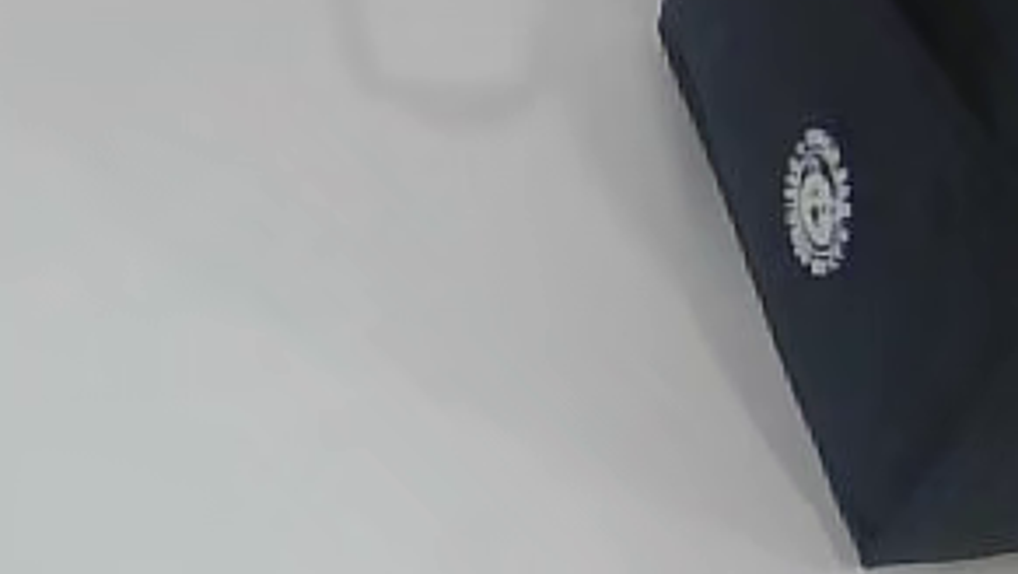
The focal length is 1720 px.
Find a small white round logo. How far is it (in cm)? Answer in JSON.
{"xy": [816, 190], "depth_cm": 42.4}
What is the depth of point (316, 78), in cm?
53.5
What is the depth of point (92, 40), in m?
0.54
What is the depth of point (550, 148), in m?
0.52
